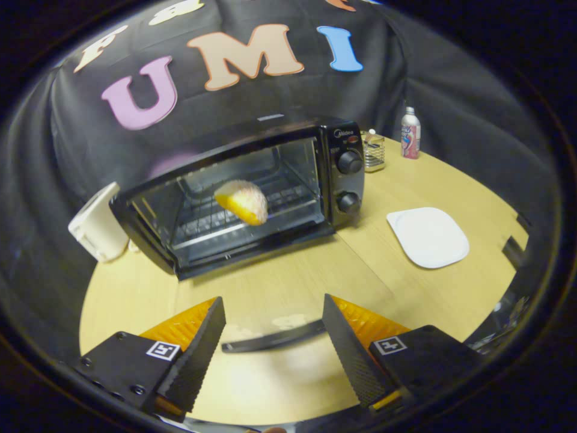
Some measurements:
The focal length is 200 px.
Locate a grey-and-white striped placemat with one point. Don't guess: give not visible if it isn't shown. not visible
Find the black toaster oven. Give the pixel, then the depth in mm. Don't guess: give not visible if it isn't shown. column 342, row 180, 250 mm
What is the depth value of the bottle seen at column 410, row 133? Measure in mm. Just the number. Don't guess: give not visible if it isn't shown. 426
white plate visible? Yes
